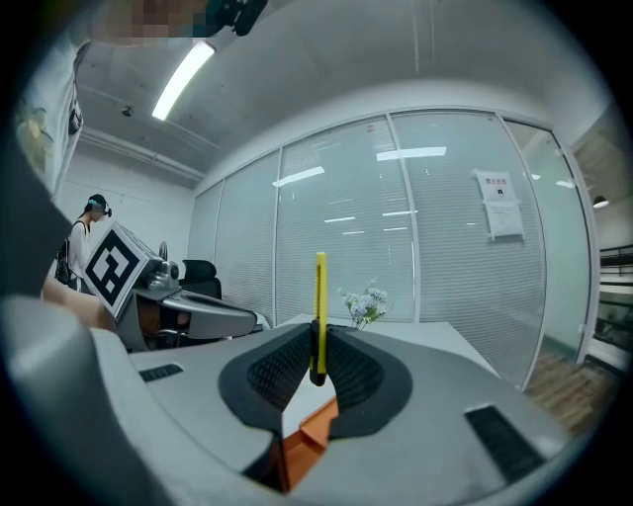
**Question:** Estimate depth: the point at <359, 228>.
(A) 2ft (B) 3ft
**Answer:** B

**Question:** Find out if the point at <182, 303> is farther than 0.6ft from the camera
(A) Yes (B) No
**Answer:** B

**Question:** So how far is the point at <182, 303> from the point at <304, 160>?
(A) 8ft (B) 14ft (C) 5ft
**Answer:** C

**Question:** What's the distance between the point at <210, 185> and the point at <205, 220>?
(A) 2ft (B) 3ft
**Answer:** A

**Question:** What depth would a depth sensor at the camera report for the point at <304, 160>?
(A) 6ft (B) 4ft (C) 3ft (D) 2ft
**Answer:** B

**Question:** How far away from the viewer does the point at <193, 254> sit?
(A) 8ft (B) 14ft
**Answer:** A

**Question:** Say how far the point at <193, 254> is from the point at <444, 233>.
(A) 22ft (B) 44ft (C) 85ft (D) 11ft
**Answer:** D

